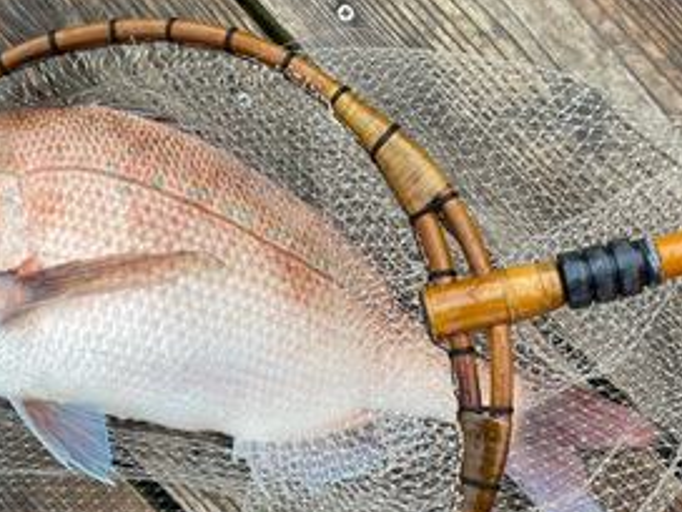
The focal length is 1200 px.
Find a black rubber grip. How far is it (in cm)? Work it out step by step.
Position in the image: (610, 272)
Endpoints: (562, 284), (658, 259)
Size in the image = √((658 − 562)² + (284 − 259)²) = 99 px
Real size ≈ 3.2 cm
Depth = focal length × real size ÷ size in the image = 1200 × 3.2 ÷ 99 = 38.8 cm
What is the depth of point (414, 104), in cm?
53.2
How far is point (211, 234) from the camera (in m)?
0.48
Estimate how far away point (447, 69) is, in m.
0.53
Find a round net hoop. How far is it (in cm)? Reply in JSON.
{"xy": [475, 412], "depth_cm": 42.8}
